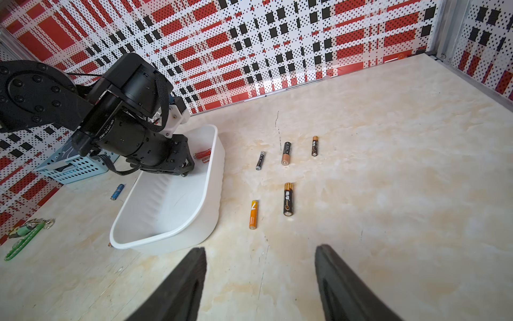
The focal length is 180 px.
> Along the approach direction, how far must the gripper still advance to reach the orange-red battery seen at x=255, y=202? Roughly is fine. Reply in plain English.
The orange-red battery seen at x=255, y=202: 171 millimetres.
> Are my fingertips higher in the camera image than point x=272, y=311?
Yes.
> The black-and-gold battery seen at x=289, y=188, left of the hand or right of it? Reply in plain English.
Going by the photo, right.
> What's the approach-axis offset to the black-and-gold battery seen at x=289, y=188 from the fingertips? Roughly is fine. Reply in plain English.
Close to 174 millimetres.
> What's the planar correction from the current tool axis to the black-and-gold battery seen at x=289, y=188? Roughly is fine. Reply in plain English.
Shift 48 millimetres right and 81 millimetres down.
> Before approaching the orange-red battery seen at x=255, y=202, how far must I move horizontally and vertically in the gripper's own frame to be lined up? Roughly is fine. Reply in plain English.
The gripper should go 6 millimetres left and 103 millimetres down.
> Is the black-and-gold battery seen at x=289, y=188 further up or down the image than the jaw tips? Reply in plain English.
The black-and-gold battery seen at x=289, y=188 is further up in the image.
